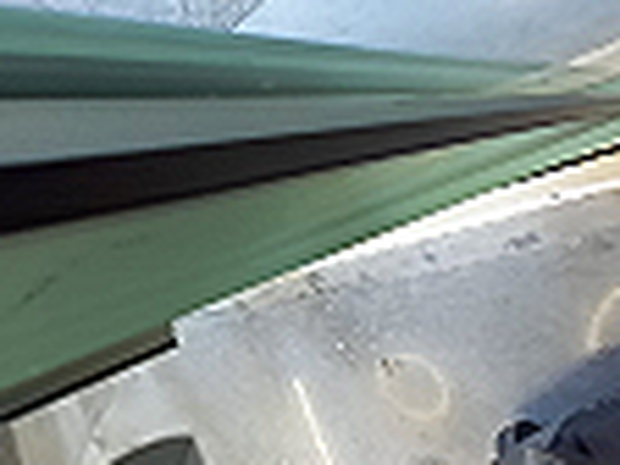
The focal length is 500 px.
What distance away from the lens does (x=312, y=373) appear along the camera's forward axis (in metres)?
1.359

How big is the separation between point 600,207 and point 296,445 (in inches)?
40.58

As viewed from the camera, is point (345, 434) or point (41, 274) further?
point (345, 434)

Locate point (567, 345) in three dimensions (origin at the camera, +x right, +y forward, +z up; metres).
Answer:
(0.471, 0.938, -0.209)

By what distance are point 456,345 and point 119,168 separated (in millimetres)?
1024

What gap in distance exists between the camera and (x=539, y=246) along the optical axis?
93.9 centimetres

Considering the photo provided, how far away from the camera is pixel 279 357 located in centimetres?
142.8

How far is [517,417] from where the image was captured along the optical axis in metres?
1.015

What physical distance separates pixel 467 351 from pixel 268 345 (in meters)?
0.600

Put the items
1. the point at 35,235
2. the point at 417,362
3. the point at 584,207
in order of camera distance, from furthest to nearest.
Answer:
the point at 417,362, the point at 584,207, the point at 35,235

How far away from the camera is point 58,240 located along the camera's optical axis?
15.3 centimetres

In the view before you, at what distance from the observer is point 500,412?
3.399 ft

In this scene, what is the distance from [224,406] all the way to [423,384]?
0.757 meters

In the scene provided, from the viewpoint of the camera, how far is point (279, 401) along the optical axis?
4.787ft

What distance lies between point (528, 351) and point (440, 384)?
21.8 cm

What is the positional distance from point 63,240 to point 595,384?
98.9 cm

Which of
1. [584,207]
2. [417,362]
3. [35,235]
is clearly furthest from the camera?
[417,362]

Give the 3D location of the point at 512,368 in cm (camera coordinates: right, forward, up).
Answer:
(39.9, 100.8, -27.0)

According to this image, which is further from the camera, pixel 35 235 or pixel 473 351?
pixel 473 351

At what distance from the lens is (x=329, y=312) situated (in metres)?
1.284

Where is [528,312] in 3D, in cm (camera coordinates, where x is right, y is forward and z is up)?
(41.5, 97.2, -15.4)

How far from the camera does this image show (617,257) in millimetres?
866

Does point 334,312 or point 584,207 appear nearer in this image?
point 584,207
